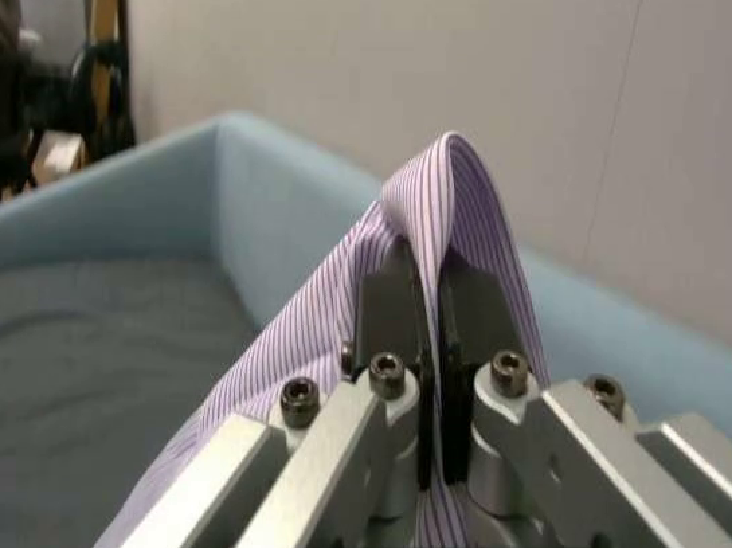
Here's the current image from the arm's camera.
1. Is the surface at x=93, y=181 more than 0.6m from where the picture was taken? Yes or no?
yes
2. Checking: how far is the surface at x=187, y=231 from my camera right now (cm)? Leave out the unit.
139.0
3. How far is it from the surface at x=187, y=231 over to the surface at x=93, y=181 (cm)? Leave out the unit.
27.1
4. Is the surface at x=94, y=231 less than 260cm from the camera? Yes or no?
yes
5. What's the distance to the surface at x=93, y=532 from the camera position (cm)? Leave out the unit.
59.0
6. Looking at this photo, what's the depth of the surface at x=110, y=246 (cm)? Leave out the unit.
128.2
